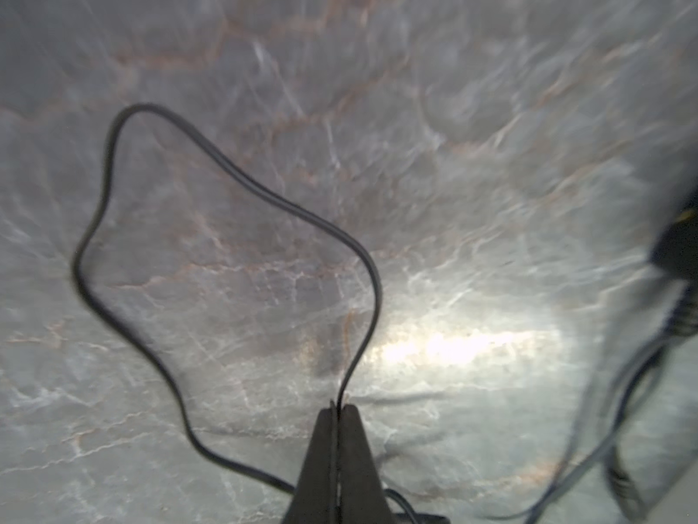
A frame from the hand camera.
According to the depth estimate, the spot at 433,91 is 7 centimeters from the camera.
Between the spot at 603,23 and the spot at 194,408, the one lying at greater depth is the spot at 194,408.
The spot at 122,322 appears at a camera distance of 10 centimeters.
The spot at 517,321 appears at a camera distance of 10 centimeters.
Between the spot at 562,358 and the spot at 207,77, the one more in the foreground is the spot at 207,77.
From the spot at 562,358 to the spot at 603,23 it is 9 centimeters.
